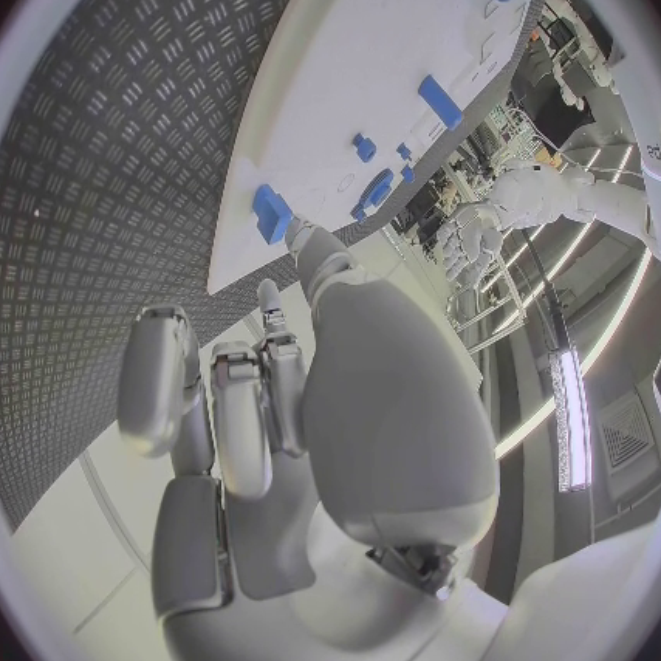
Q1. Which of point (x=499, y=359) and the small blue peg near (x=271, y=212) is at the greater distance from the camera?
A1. point (x=499, y=359)

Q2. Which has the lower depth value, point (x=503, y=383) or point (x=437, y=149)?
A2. point (x=437, y=149)

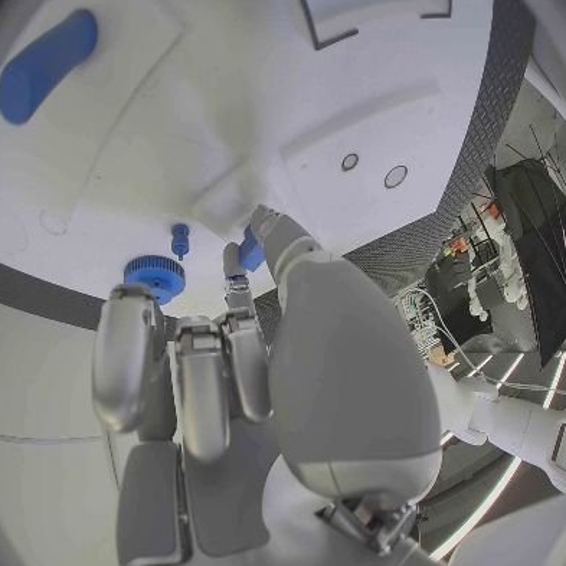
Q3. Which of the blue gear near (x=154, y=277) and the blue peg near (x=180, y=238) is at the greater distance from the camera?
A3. blue gear

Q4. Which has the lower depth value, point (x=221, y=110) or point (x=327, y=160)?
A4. point (x=221, y=110)

